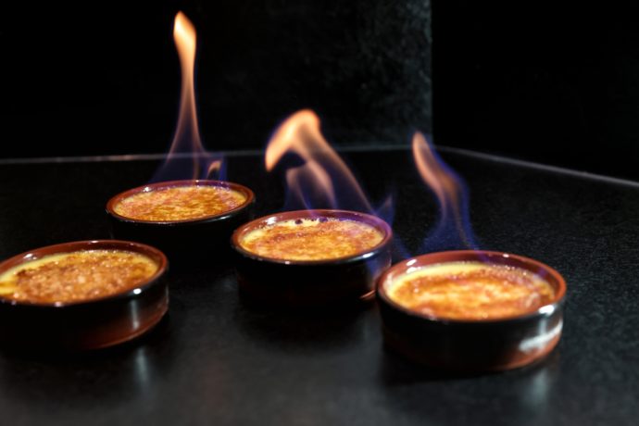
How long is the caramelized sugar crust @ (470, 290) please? 10.4 centimeters, roughly.
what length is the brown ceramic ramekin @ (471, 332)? It's about 10.4 centimeters long.
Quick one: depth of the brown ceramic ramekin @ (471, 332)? 64.4 centimeters, roughly.
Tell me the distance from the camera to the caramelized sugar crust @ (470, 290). The caramelized sugar crust @ (470, 290) sits about 70.9 centimeters away.
